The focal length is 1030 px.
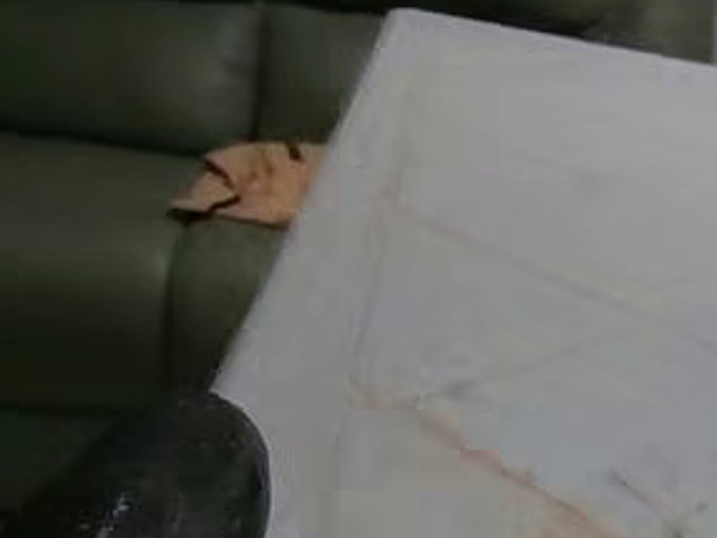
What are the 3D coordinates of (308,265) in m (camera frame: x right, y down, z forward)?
(-0.016, -0.001, 0.361)

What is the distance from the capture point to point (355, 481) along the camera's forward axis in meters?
0.245

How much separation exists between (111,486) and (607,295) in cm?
30.5

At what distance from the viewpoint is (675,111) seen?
2.135ft

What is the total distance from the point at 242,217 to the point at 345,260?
2.439ft

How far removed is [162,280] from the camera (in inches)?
40.71

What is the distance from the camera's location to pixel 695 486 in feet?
0.832

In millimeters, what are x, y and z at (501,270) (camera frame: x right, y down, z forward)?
(54, 0, 377)

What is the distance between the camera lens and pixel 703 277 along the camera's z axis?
0.389m

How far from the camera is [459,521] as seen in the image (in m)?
0.234

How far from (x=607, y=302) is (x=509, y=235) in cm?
6.7

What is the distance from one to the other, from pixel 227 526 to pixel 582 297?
0.934 ft

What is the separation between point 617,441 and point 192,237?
2.734 ft

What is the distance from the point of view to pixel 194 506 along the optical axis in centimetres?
8.3

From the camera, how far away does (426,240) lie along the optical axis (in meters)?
0.396

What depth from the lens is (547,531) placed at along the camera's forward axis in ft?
0.764

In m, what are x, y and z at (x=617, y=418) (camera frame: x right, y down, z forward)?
(0.074, 0.042, 0.283)
